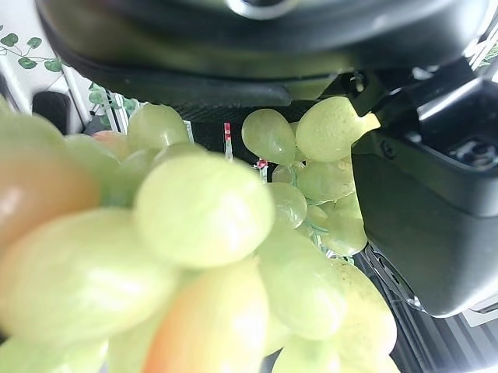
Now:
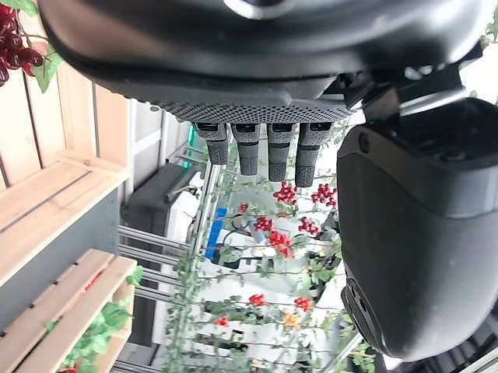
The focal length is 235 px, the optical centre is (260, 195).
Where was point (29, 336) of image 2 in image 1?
out of view
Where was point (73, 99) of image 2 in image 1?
out of view
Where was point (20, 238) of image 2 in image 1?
out of view
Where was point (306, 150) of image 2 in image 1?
moved
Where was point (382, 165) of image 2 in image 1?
on the gripper
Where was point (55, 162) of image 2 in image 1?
out of view
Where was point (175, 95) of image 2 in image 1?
on the gripper
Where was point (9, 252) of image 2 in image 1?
out of view
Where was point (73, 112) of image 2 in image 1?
out of view
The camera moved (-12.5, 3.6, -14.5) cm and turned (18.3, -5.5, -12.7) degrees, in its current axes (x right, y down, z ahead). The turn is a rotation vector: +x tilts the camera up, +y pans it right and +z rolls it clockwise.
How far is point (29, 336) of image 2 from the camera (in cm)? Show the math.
Same point in image 1: out of view, so can't triangulate
Depth ≈ 49.2 cm
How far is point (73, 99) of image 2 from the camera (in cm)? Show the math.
Same point in image 1: out of view, so can't triangulate
Depth ≈ 43.5 cm
